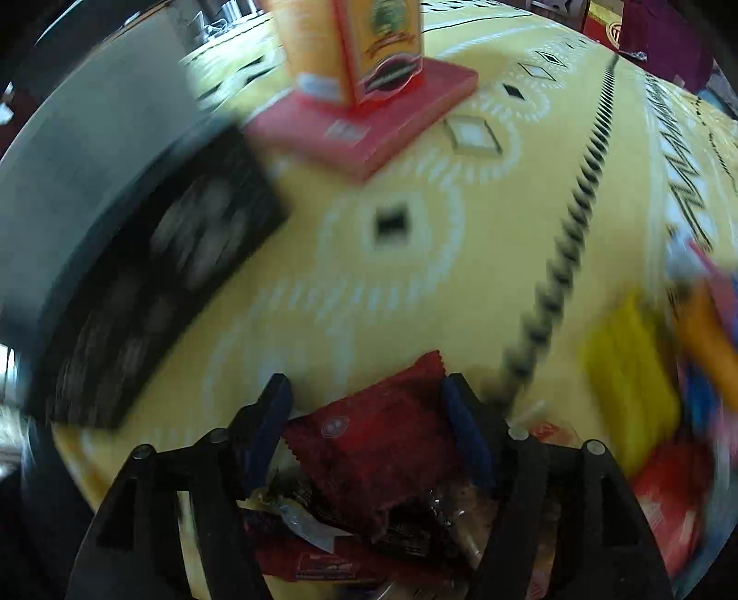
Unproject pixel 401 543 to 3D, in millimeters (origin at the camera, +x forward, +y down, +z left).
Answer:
(85, 96, -14)

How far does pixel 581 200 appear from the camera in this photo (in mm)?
136

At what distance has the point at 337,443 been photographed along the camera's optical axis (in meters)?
0.102

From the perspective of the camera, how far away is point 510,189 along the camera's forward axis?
141mm

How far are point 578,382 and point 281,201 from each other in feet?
0.583

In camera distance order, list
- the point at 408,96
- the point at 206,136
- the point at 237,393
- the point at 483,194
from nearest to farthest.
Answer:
1. the point at 206,136
2. the point at 237,393
3. the point at 483,194
4. the point at 408,96

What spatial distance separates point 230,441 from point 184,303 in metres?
0.087

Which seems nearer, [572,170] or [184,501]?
[184,501]

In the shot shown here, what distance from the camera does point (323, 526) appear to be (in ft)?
0.276

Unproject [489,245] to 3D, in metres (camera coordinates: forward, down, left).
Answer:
(0.131, -0.031, -0.061)

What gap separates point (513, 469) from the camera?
6.1cm

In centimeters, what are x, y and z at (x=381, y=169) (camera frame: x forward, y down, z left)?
(15.4, -8.2, -0.8)

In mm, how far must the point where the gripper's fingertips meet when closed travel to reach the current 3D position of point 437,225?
86

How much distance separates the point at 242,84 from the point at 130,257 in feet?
0.921

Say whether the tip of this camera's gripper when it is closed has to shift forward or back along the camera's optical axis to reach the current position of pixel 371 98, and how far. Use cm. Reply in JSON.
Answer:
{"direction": "forward", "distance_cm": 2.3}

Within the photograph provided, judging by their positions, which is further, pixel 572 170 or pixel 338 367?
pixel 572 170

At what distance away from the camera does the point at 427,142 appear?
15.8 centimetres

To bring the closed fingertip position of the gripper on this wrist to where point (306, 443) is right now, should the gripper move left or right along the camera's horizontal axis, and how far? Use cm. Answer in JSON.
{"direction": "left", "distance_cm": 2.6}

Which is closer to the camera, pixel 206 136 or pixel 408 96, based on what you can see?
pixel 206 136

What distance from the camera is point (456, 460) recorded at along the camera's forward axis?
0.312ft

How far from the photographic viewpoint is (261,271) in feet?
0.461

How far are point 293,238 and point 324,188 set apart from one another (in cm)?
3.7

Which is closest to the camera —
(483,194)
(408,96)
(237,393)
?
(237,393)

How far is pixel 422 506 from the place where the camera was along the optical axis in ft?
0.295

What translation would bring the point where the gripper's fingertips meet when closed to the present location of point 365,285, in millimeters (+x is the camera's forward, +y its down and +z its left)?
(1, -47, 2)

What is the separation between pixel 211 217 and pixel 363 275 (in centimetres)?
7.8

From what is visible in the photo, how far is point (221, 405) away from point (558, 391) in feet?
0.512
